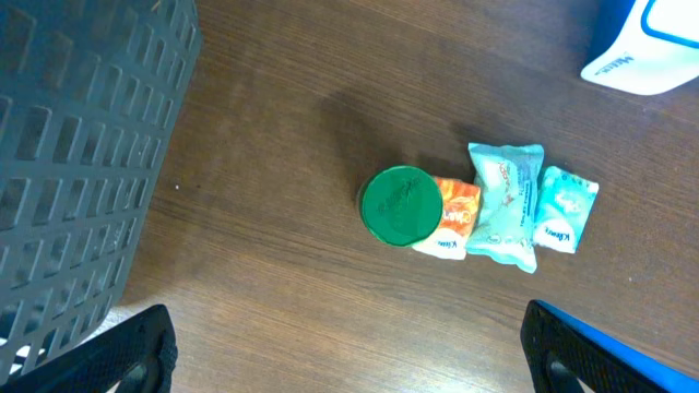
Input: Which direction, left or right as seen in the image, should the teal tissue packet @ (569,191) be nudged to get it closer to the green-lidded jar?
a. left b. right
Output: a.
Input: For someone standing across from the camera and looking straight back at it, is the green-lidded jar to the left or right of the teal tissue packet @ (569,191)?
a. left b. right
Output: b.
